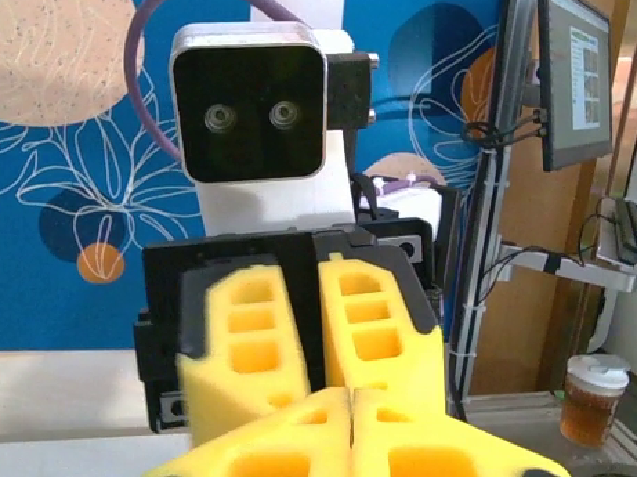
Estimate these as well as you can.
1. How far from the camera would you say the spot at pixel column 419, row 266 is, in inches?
7.5
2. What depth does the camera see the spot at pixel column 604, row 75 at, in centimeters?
83.0
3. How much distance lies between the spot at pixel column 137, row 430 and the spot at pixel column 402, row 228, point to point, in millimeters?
786
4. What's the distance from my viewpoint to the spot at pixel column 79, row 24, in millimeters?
673
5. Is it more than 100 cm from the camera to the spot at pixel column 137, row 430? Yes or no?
No
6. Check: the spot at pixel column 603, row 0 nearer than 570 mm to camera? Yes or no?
No
